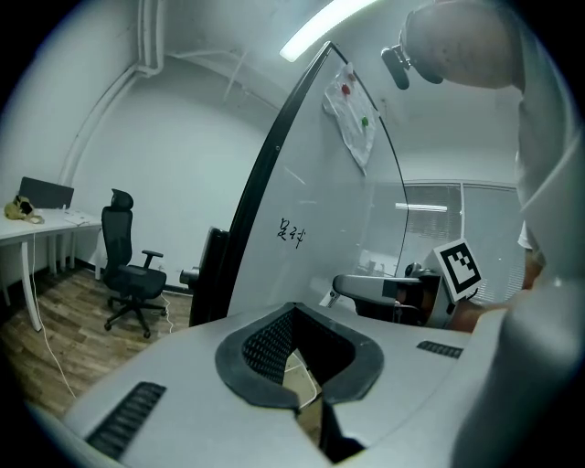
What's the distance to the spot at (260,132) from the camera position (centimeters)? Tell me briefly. The camera is separated from the spot at (260,132) by 193.9 centimeters.
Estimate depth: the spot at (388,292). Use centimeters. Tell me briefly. The spot at (388,292) has a depth from the camera of 13.4 centimeters.
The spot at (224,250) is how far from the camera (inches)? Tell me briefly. Seen from the camera, the spot at (224,250) lies at a depth of 5.0 inches.
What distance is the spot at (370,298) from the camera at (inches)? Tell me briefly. From the viewpoint of this photo, the spot at (370,298) is 5.7 inches away.
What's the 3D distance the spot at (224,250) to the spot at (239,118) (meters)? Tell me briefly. Taking depth into account, the spot at (224,250) and the spot at (239,118) are 2.522 meters apart.
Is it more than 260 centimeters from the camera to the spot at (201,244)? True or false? False
